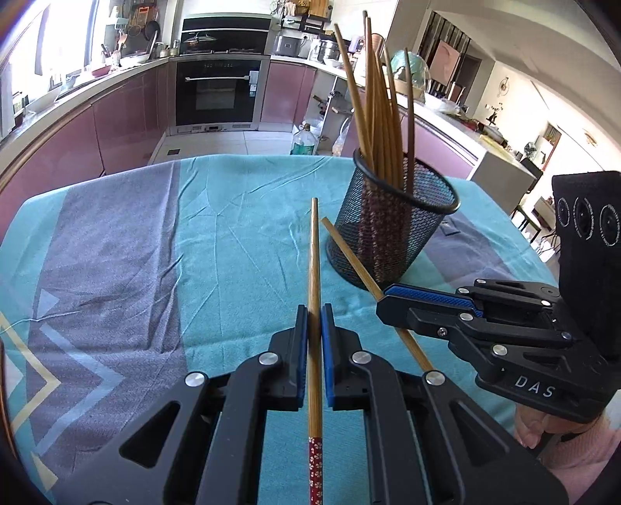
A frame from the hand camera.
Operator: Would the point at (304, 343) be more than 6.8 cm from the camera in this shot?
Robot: yes
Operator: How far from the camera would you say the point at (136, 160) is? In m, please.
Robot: 1.09 m
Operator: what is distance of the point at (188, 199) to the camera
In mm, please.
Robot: 221 mm
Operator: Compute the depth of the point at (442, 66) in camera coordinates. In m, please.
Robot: 2.35 m
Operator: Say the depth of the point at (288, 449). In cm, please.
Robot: 10 cm
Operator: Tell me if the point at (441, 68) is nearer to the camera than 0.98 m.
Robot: no
